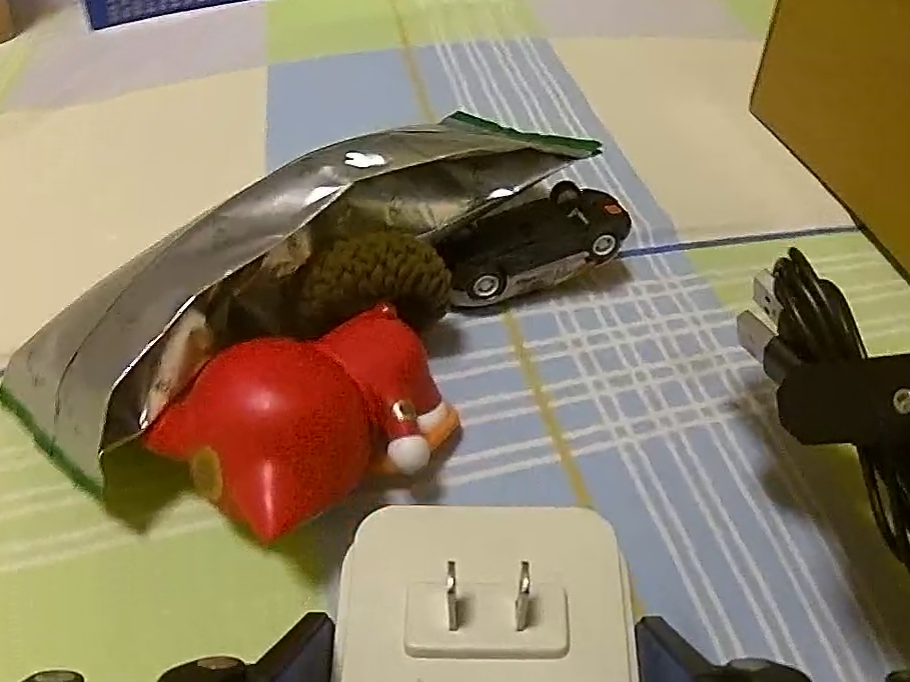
To help someone find the red toy, should I tell them to look right of the white square two-prong plug adapter in the image?
No
With a barrier placed midway between the white square two-prong plug adapter and the red toy, which side of it in the image, left or right, would the arm reach to grab the white square two-prong plug adapter?
Right
Would a line sliding down from the top of the photo reach the white square two-prong plug adapter before the black toy car?
No
